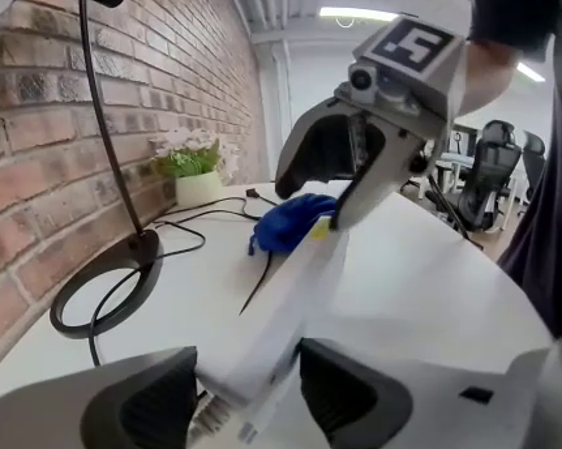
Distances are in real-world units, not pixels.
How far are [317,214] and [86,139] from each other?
375 millimetres

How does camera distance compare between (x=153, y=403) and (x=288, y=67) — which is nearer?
(x=153, y=403)

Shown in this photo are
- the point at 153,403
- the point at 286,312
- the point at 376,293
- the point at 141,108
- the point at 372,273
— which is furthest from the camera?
the point at 141,108

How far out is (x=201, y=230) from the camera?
13.02 inches

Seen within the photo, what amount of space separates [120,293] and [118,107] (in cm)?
36.2

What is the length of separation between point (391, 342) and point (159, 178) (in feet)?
1.748

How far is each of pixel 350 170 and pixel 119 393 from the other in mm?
239

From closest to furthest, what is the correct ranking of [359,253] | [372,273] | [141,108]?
[372,273] → [359,253] → [141,108]

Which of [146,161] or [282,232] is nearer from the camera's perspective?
[282,232]

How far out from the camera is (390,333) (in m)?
0.139

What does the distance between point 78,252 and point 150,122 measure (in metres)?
0.351

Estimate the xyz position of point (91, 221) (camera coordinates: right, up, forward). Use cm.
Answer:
(-30.1, 1.4, 23.1)

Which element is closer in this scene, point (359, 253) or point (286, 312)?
point (286, 312)

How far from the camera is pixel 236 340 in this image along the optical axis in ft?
0.272

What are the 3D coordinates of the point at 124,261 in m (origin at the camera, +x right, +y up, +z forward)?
(-0.218, -0.049, 0.219)

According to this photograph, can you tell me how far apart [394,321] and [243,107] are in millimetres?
1748

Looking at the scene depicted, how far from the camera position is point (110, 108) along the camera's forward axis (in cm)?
26.3

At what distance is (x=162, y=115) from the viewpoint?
437 mm

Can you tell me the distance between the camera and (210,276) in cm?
21.1

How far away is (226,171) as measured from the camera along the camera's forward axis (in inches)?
19.88

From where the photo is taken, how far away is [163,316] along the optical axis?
0.153 metres

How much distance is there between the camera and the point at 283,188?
173mm

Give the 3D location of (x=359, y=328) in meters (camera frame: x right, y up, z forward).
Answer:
(0.067, -0.083, 0.146)
